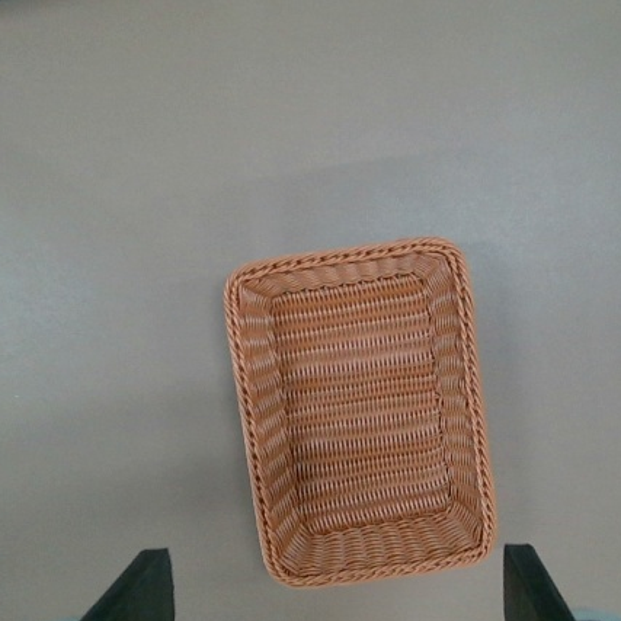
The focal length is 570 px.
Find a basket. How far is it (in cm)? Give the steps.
Pixel: (354, 341)
Edge pixels: (340, 250), (386, 576)
Size in pixels = sqrt((386 - 340)^2 + (576 - 250)^2) = 329 px
True size: about 34.1 cm
Depth = focal length * true size / size in pixels = 570 * 34.1 / 329 = 59.1 cm
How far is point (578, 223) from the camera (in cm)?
60.7
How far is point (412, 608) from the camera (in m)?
0.650
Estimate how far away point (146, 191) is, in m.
0.604
